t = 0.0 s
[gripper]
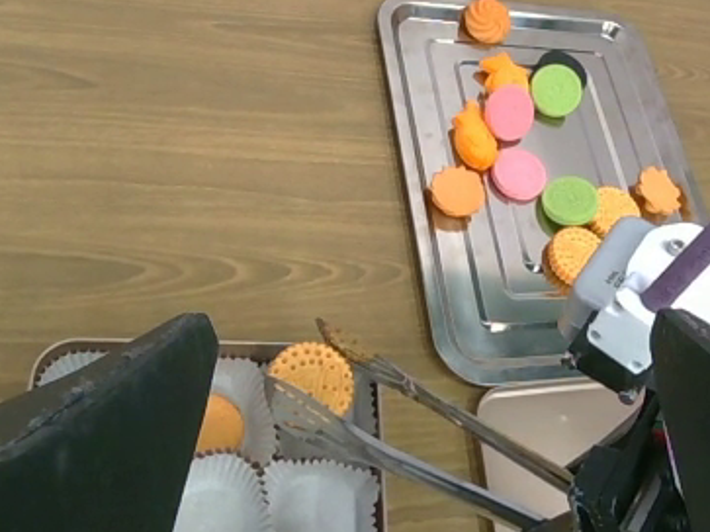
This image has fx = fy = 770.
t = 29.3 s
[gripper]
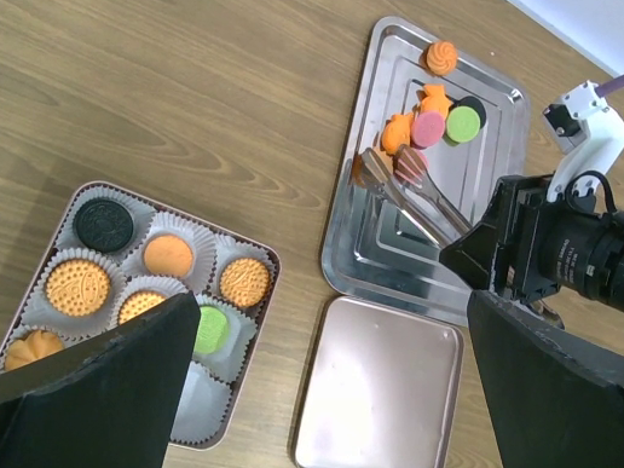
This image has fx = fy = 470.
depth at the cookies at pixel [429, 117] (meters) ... 0.563
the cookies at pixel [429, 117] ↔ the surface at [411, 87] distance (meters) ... 0.054
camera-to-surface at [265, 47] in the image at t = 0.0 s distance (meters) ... 0.589
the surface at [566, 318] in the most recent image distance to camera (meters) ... 0.639
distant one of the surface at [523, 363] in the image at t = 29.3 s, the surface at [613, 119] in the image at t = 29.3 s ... surface at [613, 119] in the image at t = 29.3 s
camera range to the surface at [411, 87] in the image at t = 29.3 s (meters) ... 0.590
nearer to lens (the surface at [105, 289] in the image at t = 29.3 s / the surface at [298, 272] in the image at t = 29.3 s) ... surface at [105, 289] in the image at t = 29.3 s
